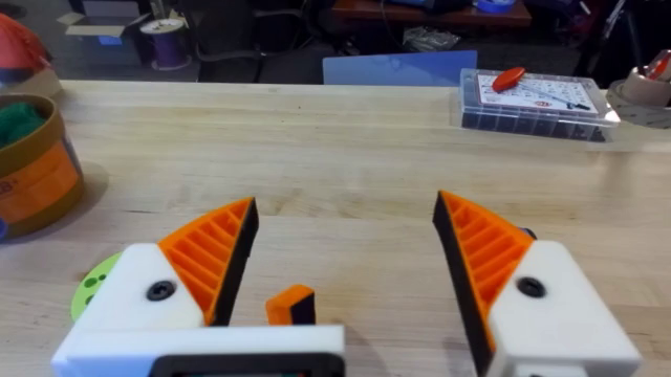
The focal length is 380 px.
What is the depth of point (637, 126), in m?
0.540
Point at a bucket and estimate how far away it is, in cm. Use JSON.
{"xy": [40, 171], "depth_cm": 36.4}
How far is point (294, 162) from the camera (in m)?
0.480
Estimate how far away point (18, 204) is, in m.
0.361
